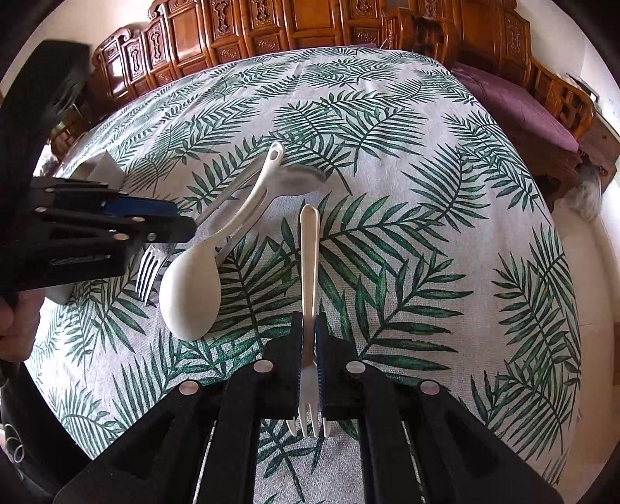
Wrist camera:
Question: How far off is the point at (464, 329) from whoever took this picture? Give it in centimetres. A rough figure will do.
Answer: 12 cm.

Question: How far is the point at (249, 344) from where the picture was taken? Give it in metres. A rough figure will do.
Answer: 0.13 m.

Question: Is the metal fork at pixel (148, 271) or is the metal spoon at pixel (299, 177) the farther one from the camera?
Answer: The metal spoon.

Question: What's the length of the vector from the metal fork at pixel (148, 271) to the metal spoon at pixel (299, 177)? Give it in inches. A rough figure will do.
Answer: 6 in.

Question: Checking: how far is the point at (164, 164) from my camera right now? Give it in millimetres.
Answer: 243 mm.

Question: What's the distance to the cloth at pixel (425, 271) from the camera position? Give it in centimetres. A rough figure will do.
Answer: 14 cm.

